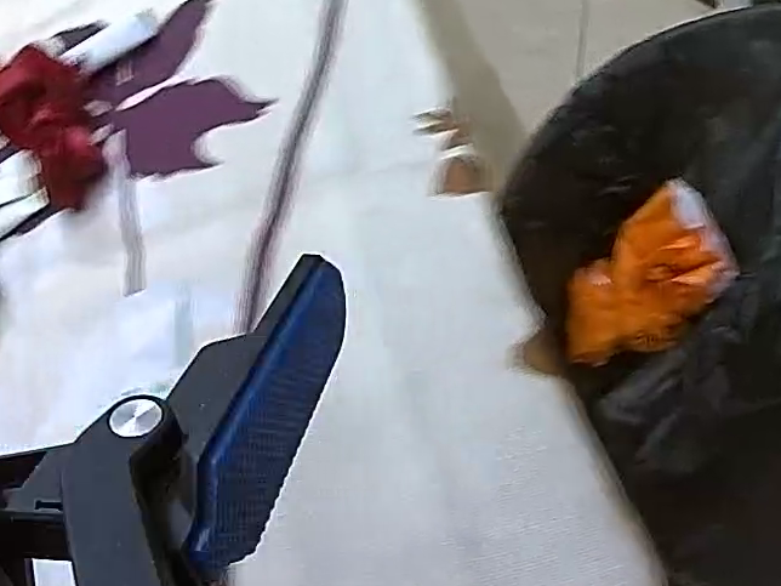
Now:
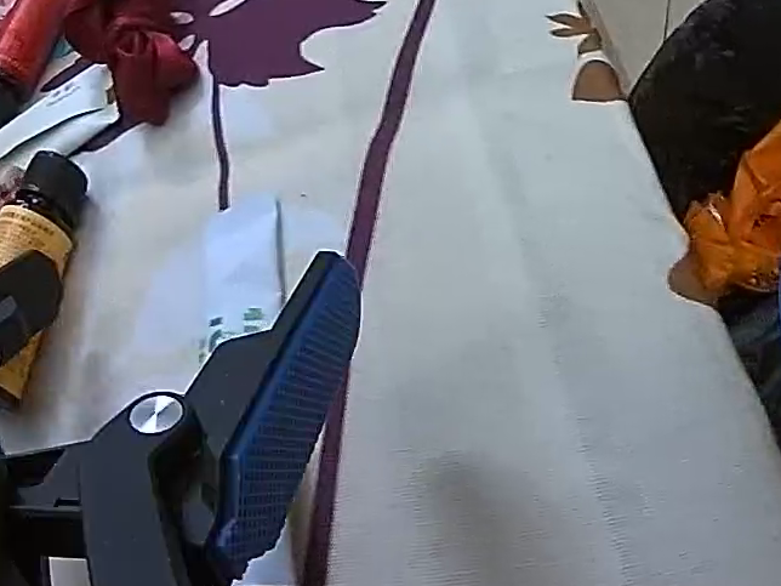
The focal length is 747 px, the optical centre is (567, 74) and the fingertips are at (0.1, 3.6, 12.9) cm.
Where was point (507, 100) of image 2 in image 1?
[375, 195]
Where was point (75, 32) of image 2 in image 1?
[0, 121]
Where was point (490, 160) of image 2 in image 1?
[359, 251]
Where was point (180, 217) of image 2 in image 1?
[94, 299]
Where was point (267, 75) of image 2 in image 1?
[169, 169]
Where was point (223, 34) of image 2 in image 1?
[133, 127]
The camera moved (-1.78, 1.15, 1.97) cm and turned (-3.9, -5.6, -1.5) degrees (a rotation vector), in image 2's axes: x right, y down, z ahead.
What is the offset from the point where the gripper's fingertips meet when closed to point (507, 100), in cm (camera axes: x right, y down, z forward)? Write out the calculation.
In image 1: (375, 195)
Lens distortion: too large to triangulate
Depth by eye ≈ 17.8 cm
Right of the camera = (x − centre x) × depth / focal length = (507 − 567) × 17.8 / 747 = -1.4 cm
Down from the camera = (y − centre y) × depth / focal length = (100 − 74) × 17.8 / 747 = 0.6 cm
From the fingertips = (right, down, depth) − fingertips = (-1.4, 0.6, 17.8) − (0.1, 3.6, 12.9) = (-1.5, -3.0, 4.9) cm
Is that point where the fingertips would close? no
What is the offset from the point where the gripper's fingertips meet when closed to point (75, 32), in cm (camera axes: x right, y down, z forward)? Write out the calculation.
In image 1: (0, 121)
Lens distortion: too large to triangulate
Depth by eye ≈ 20.2 cm
Right of the camera ≈ -15.8 cm
Down from the camera ≈ -1.4 cm
From the fingertips = (right, down, depth) − fingertips = (-15.8, -1.4, 20.2) − (0.1, 3.6, 12.9) = (-15.9, -5.0, 7.3) cm
Is that point where the fingertips would close? no
